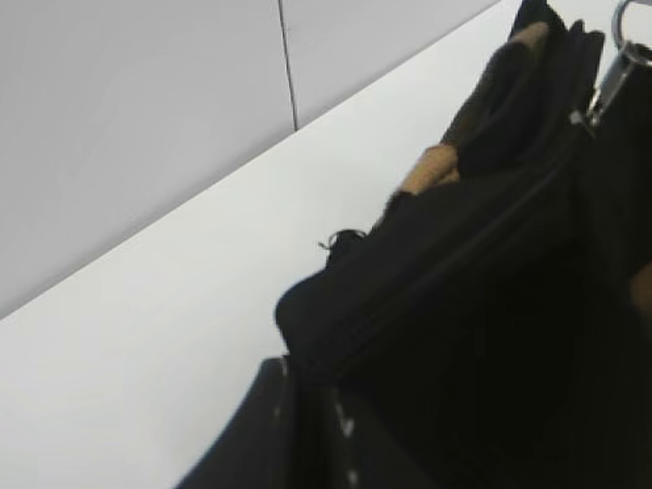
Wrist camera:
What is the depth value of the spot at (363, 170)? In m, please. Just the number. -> 0.519
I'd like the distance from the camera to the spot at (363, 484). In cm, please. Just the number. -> 7.8
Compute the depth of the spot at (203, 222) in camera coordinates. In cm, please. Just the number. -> 49.5
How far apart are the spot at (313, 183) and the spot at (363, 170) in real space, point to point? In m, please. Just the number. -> 0.042
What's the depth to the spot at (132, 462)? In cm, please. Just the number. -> 35.5
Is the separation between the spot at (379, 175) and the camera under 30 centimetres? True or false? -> false
